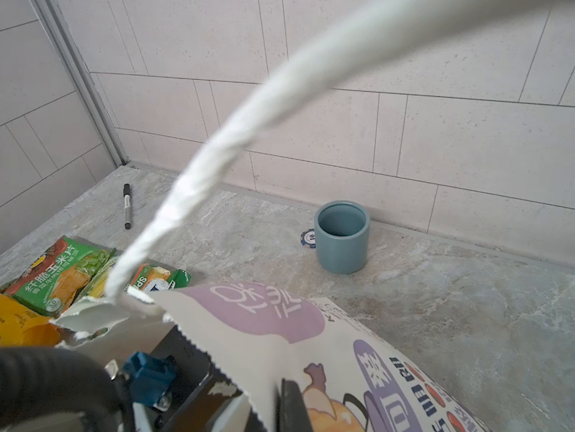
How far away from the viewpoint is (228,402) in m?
0.12

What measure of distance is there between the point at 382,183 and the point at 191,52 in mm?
384

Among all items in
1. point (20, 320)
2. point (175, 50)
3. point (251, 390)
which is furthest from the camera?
point (175, 50)

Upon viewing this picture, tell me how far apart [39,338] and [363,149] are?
0.52 m

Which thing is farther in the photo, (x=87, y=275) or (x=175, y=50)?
(x=175, y=50)

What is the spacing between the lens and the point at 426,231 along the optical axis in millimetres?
546

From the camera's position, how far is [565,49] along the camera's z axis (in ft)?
1.12

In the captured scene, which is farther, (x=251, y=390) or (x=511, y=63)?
(x=511, y=63)

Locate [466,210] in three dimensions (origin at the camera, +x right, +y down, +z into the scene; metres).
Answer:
(0.269, -0.006, 0.493)

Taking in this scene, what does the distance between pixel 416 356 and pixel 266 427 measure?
359 millimetres

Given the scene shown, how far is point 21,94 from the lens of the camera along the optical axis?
24.43 inches

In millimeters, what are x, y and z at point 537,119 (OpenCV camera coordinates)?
(292, -105, 387)

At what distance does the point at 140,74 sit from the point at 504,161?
64.1cm

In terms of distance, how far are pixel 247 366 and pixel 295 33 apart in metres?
0.46

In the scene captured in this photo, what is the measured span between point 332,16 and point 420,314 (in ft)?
1.23

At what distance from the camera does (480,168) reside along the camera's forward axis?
449 mm

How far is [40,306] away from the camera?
45.9cm

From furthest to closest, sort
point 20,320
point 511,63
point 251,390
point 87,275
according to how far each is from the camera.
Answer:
point 87,275, point 20,320, point 511,63, point 251,390

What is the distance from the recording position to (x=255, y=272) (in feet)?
1.62

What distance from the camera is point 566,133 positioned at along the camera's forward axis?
1.254 ft

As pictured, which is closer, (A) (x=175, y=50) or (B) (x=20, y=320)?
(B) (x=20, y=320)

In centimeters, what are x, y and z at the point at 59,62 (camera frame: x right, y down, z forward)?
(-48.2, -30.2, 66.8)

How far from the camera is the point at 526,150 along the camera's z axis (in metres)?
0.41
